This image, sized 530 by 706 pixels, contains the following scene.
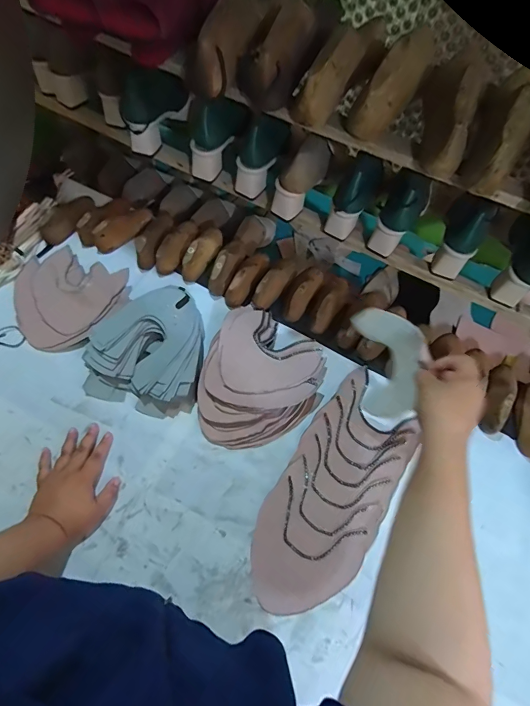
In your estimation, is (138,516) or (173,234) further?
(173,234)

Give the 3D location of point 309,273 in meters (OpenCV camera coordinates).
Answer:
(0.089, -0.161, 0.771)

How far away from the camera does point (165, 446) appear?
2.105ft

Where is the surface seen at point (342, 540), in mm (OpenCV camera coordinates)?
(119, 285, 585)

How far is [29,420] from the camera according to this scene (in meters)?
0.648

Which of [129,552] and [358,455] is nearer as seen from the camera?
[129,552]

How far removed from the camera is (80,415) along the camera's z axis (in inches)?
25.79

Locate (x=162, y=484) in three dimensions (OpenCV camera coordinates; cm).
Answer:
(-16.4, 21.1, 61.5)

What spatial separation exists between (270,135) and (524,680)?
0.918 metres

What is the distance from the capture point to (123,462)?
627 mm

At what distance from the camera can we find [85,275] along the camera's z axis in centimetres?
76.6

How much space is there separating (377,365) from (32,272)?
2.296ft

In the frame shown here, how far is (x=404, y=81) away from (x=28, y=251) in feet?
2.434

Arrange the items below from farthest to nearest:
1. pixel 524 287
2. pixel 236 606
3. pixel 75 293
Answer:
pixel 75 293 → pixel 524 287 → pixel 236 606

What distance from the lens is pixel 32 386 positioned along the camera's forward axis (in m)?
0.671

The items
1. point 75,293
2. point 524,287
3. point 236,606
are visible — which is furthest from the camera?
point 75,293

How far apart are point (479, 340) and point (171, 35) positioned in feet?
2.828

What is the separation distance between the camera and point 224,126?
27.40 inches

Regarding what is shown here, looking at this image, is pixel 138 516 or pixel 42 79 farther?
pixel 42 79

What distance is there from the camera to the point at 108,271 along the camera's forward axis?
777 millimetres

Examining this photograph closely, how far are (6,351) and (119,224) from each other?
1.071 ft

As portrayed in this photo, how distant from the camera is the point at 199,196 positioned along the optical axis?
977mm

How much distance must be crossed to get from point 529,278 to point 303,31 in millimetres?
487
